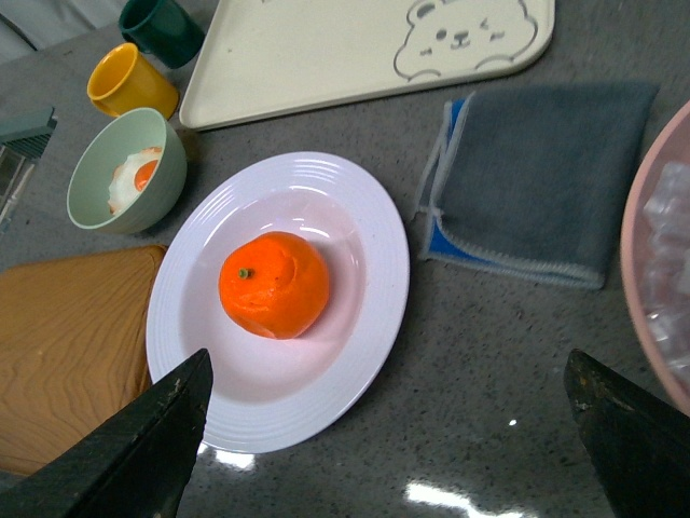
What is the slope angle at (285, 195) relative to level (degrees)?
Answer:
30
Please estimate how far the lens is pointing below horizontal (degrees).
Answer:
56
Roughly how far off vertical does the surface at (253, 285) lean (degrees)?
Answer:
79
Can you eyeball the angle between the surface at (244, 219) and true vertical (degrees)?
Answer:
54
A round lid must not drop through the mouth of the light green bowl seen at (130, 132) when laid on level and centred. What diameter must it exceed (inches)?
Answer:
5.0
